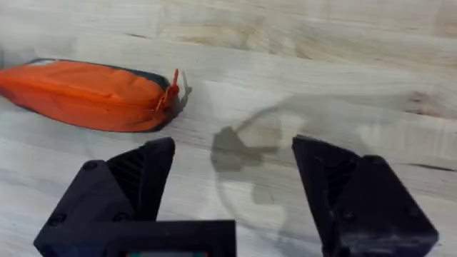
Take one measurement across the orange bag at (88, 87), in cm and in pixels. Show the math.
True size: about 7.5 cm
Edges: (85, 126), (90, 64)
Size in pixels = sqrt((90 - 85)^2 + (126 - 64)^2) = 62 px
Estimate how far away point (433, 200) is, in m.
0.301
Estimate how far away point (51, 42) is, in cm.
37.9
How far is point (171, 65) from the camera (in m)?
0.350
